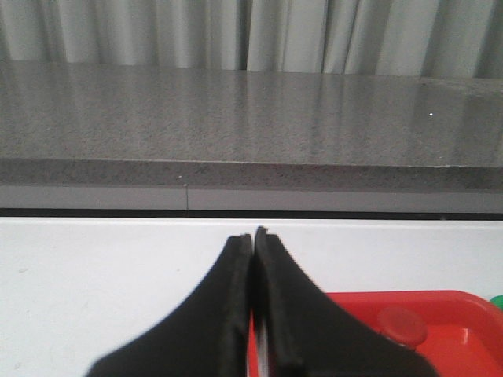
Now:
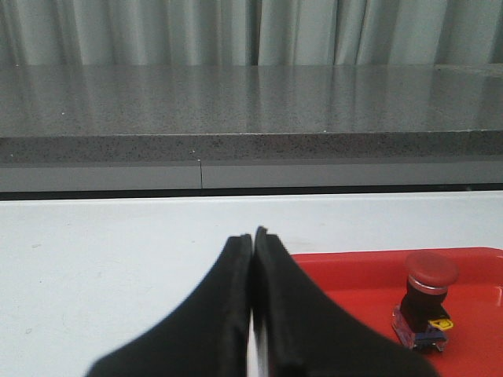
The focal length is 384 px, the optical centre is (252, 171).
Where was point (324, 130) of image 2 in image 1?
[309, 161]
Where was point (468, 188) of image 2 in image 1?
[444, 217]
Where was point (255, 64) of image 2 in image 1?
[243, 68]
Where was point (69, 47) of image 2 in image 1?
[55, 44]
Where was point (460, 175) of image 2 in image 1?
[437, 205]
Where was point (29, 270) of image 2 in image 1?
[15, 301]
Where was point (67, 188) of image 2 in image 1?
[52, 208]
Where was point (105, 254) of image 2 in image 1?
[90, 284]
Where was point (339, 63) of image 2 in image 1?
[327, 71]
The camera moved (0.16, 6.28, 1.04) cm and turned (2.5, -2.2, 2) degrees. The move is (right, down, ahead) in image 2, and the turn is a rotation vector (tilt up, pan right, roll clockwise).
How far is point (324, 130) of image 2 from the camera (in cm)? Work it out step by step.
Same point in image 1: (309, 161)
Lens distortion: small
Without the rotation = (309, 161) rotated by (-2.5, 2.2, -2) degrees = (324, 175)
Disparity in y = 175 - 130 = 45 px
Pixels from centre = 175 - 171 = 4 px
Depth = (focal length * move down - pixels from centre * move ahead) / disparity = (384 * 6.28 - 4 * 1.04) / 45 = (2411.52 - 4.16) / 45 = 2407.36 / 45 = 53.5 cm
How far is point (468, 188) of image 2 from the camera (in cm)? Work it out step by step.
Same point in image 1: (444, 217)
Lens distortion: small
Without the rotation = (444, 217) rotated by (-2.5, 2.2, -2) degrees = (466, 228)
Disparity in y = 228 - 188 = 40 px
Pixels from centre = 228 - 171 = 57 px
Depth = (focal length * move down - pixels from centre * move ahead) / disparity = (384 * 6.28 - 57 * 1.04) / 40 = (2411.52 - 59.28) / 40 = 2352.24 / 40 = 58.8 cm
